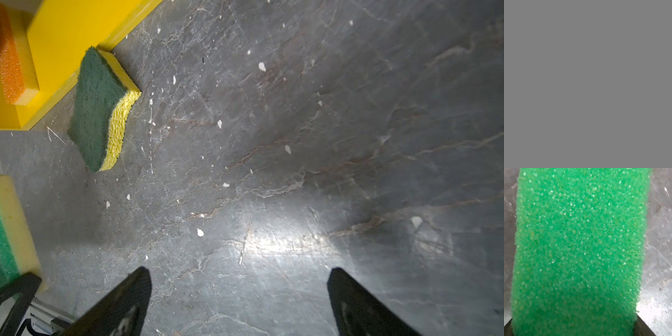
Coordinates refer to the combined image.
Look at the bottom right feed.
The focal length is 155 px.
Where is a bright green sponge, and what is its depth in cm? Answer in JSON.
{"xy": [581, 238], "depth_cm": 7.6}
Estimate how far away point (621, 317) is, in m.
0.08
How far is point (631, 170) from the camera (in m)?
0.08
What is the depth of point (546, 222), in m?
0.07
